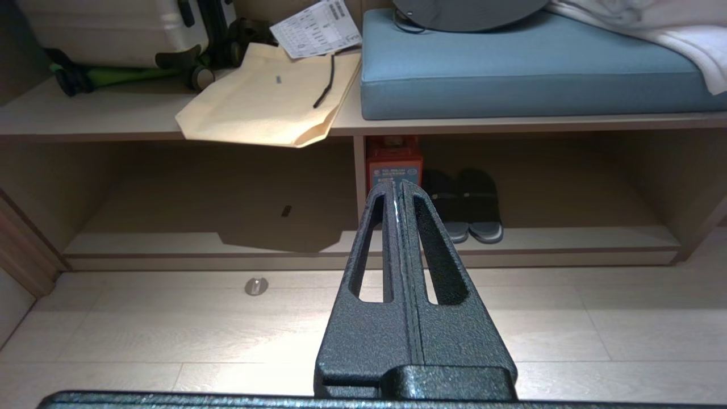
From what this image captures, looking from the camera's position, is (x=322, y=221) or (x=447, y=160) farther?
(x=447, y=160)

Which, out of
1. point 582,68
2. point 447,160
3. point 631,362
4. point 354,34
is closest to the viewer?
point 582,68

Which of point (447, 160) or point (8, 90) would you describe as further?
point (447, 160)

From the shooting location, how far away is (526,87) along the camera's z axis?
0.667m

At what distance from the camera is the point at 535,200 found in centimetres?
104.6

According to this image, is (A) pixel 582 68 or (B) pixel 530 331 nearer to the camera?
(A) pixel 582 68

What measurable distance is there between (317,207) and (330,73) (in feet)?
1.204

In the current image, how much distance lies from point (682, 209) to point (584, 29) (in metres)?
0.517

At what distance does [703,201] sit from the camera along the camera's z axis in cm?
85.0

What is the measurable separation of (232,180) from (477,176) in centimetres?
74.5

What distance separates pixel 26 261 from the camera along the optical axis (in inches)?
34.86

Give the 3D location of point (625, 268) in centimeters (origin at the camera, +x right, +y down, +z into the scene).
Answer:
(66.9, 15.9, 95.1)

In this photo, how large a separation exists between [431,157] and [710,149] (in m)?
0.674

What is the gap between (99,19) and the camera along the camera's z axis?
0.713 m

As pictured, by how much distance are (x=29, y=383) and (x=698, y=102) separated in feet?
4.765

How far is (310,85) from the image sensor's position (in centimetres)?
82.0

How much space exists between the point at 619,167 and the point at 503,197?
402 mm

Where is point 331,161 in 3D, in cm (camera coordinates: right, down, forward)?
(-11.1, -15.0, 120.4)

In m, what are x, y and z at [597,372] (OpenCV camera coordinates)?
(0.480, 0.345, 0.761)

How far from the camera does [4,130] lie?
2.387ft

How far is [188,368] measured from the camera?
0.793 m

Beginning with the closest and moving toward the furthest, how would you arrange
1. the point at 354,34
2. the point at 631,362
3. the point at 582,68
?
the point at 582,68 → the point at 631,362 → the point at 354,34

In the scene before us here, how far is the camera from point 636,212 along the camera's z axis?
99.5 centimetres
